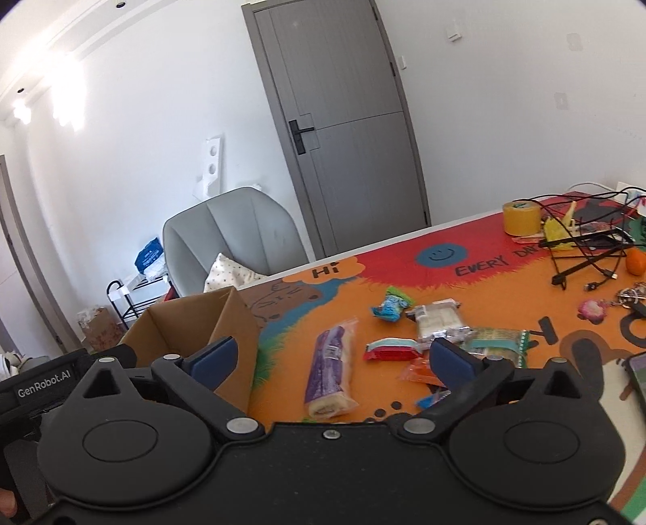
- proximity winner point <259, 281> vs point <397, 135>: Point <259, 281>
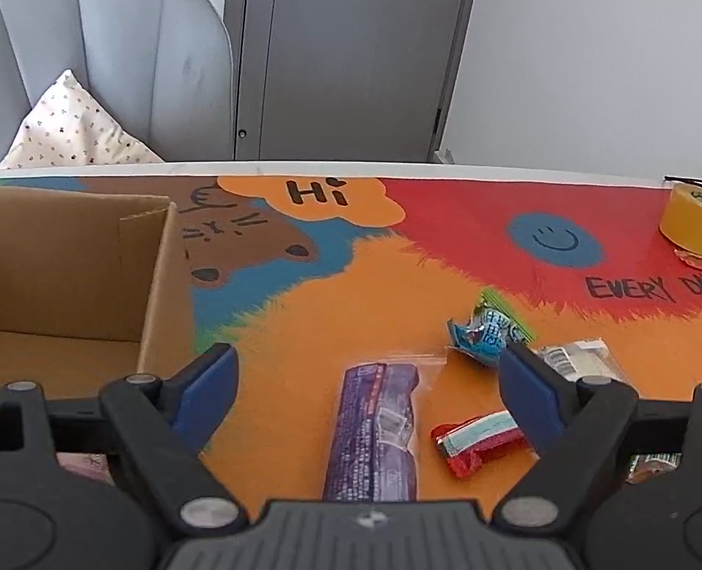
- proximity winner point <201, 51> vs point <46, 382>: Point <46, 382>
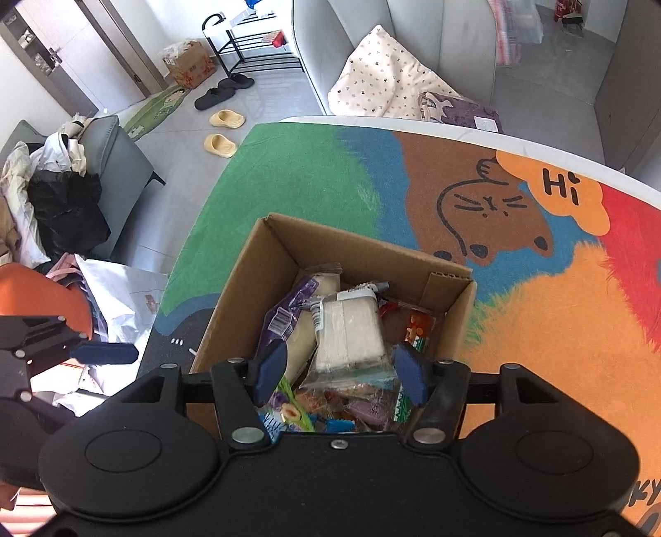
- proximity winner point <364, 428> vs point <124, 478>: Point <124, 478>
